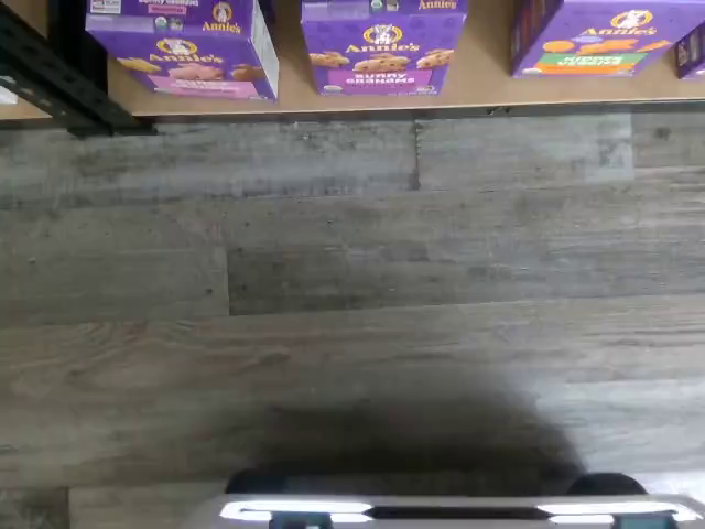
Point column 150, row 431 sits 0.807m from the camera.
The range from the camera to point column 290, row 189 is 0.821m.
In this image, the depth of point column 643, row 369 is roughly 0.806m.
